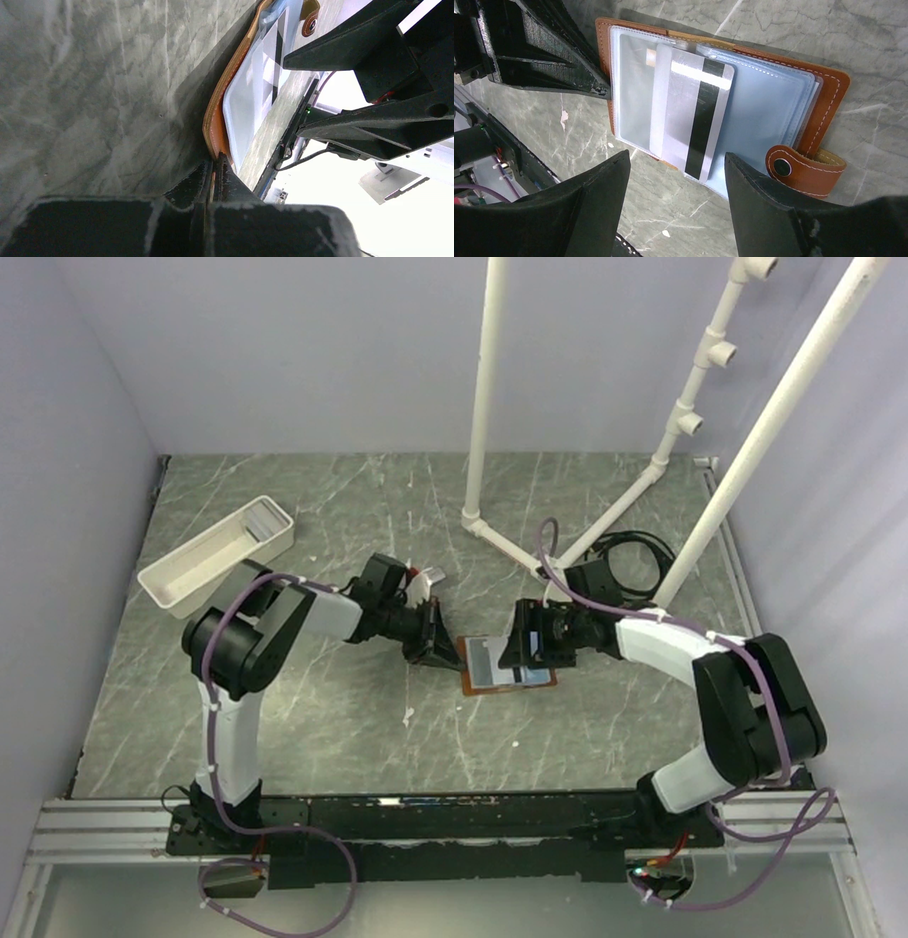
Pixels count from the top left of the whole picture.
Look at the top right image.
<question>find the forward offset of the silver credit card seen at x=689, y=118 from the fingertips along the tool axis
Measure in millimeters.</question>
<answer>19</answer>
